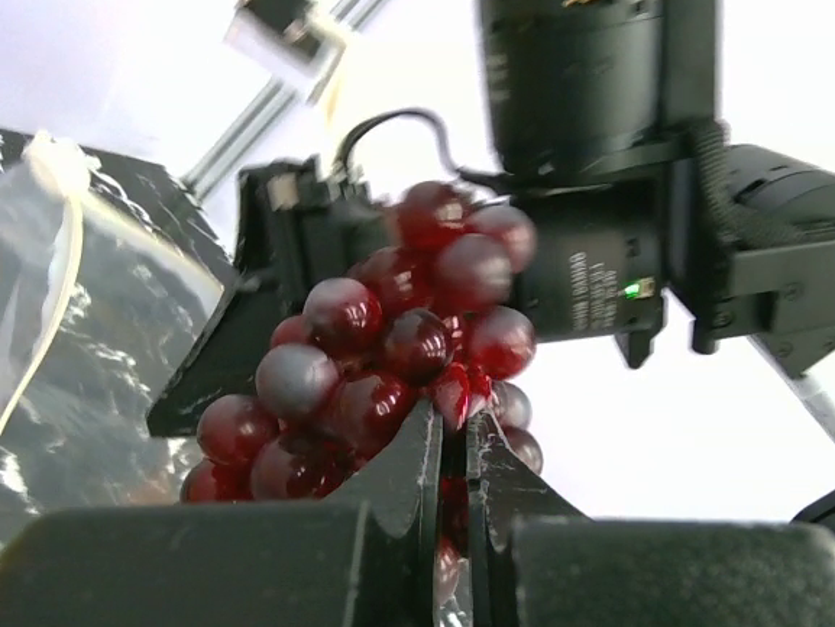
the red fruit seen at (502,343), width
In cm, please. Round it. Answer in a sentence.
Width-wise, the red fruit seen at (502,343) comes in at 2 cm.
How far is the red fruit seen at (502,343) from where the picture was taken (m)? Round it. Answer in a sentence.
The camera sees the red fruit seen at (502,343) at a depth of 0.15 m.
